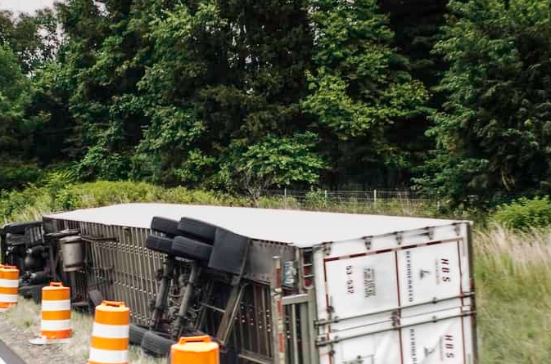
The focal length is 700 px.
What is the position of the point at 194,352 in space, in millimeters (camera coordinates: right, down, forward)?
(-815, 1711, 6931)

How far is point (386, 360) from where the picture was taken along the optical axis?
9117 millimetres

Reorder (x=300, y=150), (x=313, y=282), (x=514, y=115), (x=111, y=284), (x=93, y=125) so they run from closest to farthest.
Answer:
(x=313, y=282) < (x=111, y=284) < (x=514, y=115) < (x=300, y=150) < (x=93, y=125)

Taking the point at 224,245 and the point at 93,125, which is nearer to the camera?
the point at 224,245

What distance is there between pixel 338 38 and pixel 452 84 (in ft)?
34.0

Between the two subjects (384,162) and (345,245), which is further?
(384,162)

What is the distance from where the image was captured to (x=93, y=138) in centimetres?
4559

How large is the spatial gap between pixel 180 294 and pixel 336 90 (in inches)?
978

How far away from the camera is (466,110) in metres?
25.2

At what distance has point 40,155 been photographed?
51.7 metres

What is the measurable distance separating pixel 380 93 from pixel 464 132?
10.7 meters

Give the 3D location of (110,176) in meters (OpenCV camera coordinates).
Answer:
(-10.38, -0.36, 43.25)

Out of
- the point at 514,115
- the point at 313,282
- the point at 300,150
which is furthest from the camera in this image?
the point at 300,150

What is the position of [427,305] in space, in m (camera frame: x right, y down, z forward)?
(2.05, 1.68, 9.63)

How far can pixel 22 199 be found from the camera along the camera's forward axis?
37.7 metres

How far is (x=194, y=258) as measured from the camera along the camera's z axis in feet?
30.6

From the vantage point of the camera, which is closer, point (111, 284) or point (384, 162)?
point (111, 284)

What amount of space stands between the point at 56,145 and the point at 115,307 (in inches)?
1758

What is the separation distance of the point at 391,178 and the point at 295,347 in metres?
30.7

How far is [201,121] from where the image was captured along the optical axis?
35.5 metres

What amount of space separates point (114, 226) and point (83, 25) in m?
34.7

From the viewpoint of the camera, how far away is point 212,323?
10.4 metres

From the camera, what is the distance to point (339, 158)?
3694 centimetres
